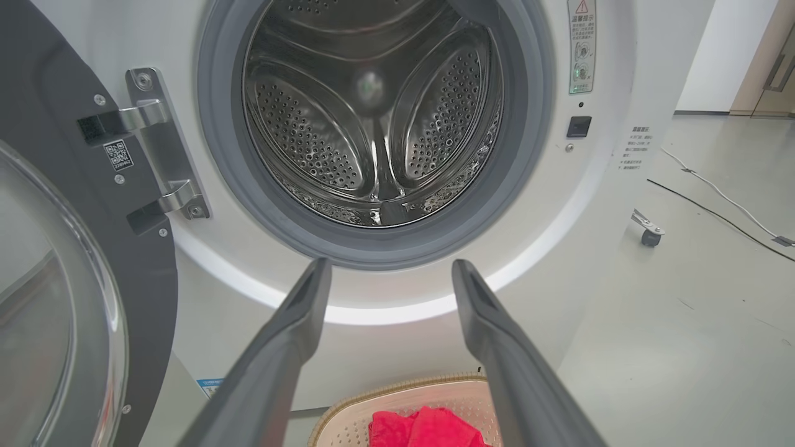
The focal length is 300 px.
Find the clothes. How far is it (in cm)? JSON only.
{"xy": [425, 428], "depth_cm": 36.4}
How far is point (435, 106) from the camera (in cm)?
57.4
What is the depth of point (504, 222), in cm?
35.1
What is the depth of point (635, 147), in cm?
29.6
